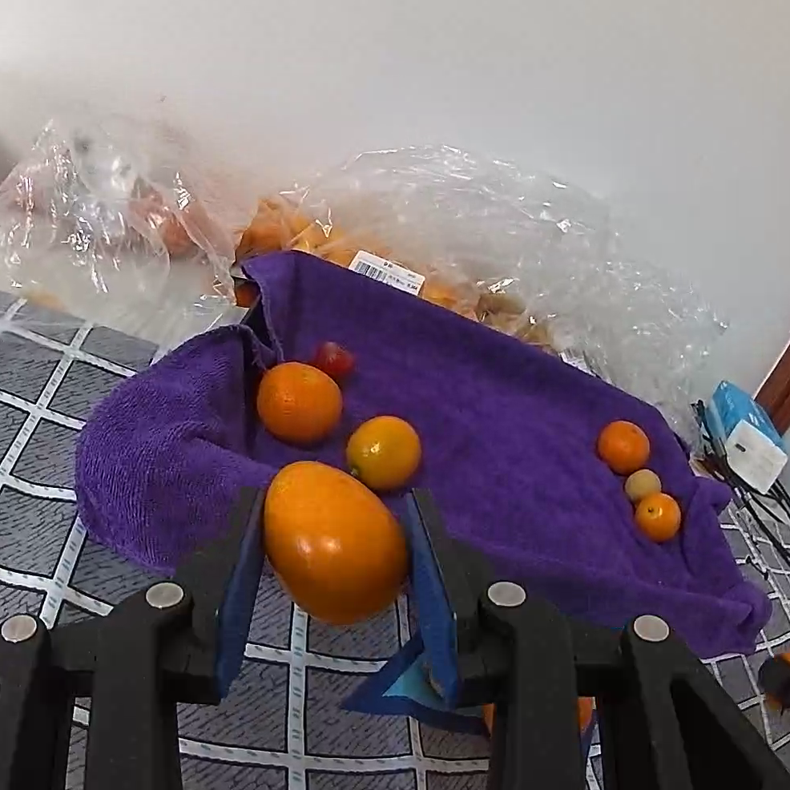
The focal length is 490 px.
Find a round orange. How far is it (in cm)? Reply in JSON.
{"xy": [299, 400], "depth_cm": 21.5}
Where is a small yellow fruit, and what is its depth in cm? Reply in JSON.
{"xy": [642, 483], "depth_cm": 27.4}
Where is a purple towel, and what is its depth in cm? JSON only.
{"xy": [508, 421], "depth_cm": 31.0}
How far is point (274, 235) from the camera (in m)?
0.38
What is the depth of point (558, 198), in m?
0.34
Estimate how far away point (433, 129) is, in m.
0.41
